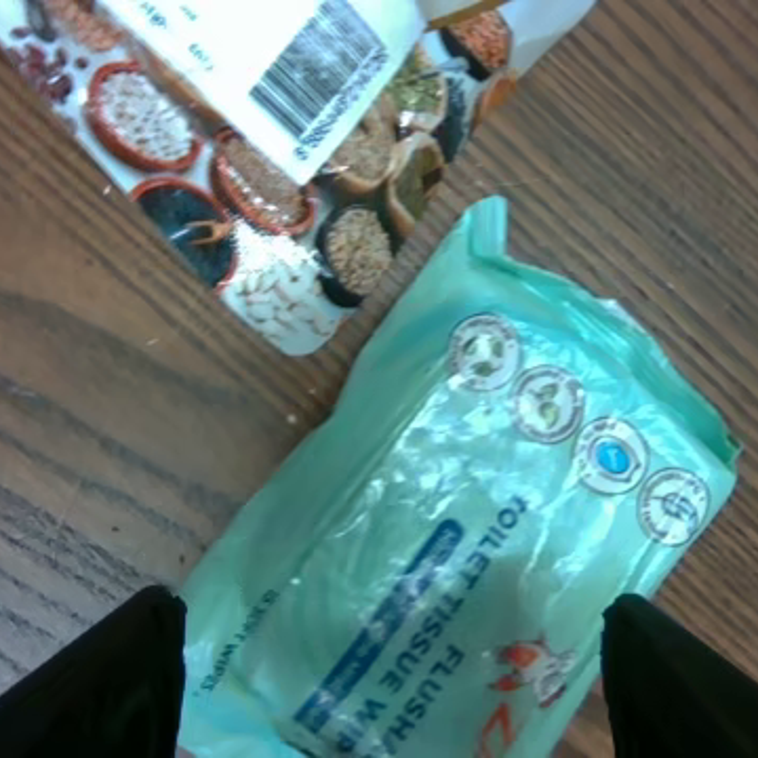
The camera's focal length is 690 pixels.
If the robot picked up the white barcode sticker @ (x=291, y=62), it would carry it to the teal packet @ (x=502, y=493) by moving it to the right in the frame.
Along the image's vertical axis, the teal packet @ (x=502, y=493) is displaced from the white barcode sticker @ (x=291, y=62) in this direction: down.
